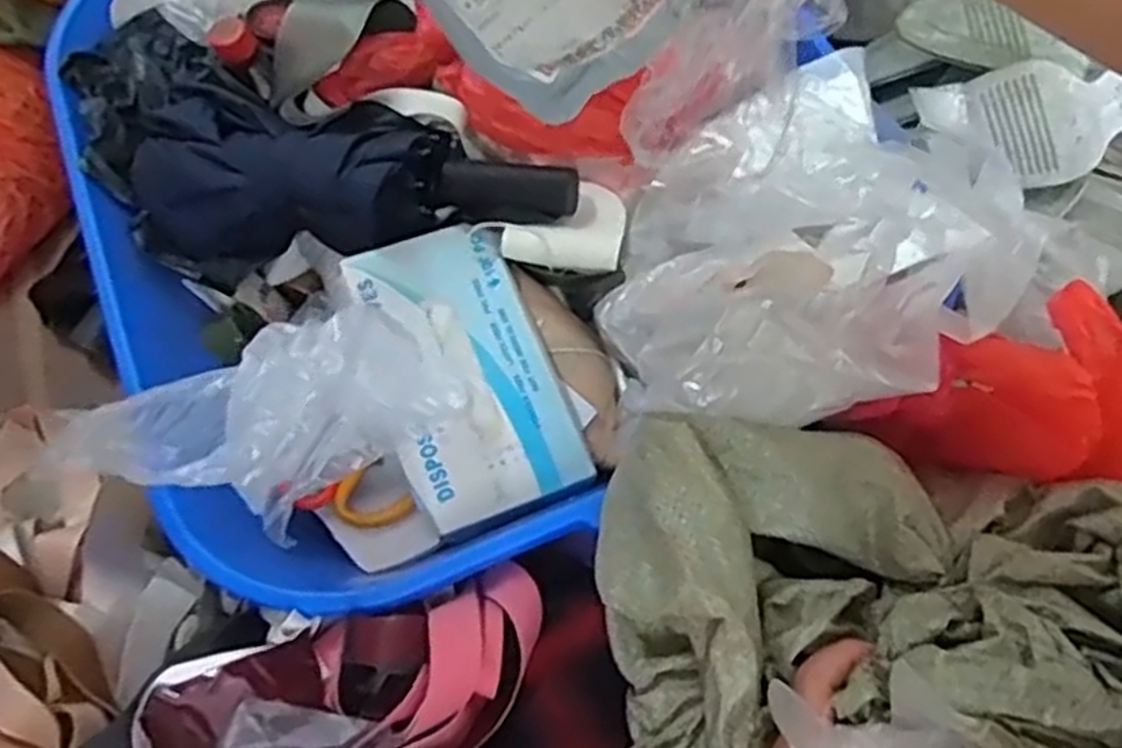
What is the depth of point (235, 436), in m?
0.467
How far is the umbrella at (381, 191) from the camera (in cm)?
60.6
